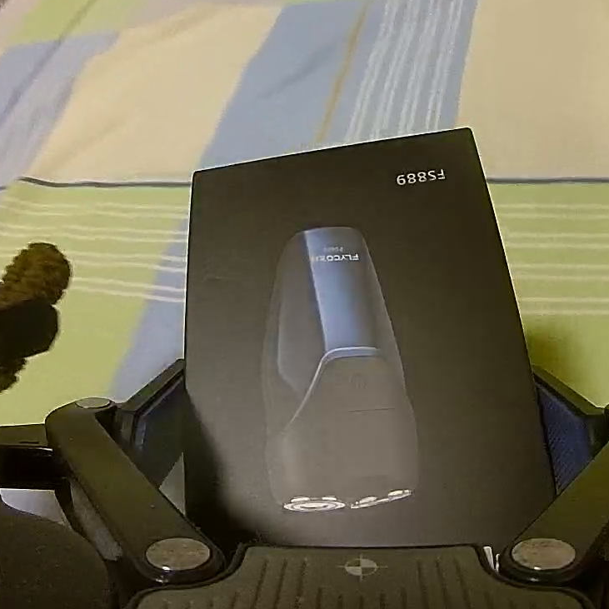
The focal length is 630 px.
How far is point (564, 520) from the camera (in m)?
0.064
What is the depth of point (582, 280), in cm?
26.9
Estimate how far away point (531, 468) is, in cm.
10.8
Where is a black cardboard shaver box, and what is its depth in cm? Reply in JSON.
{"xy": [359, 376], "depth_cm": 12.1}
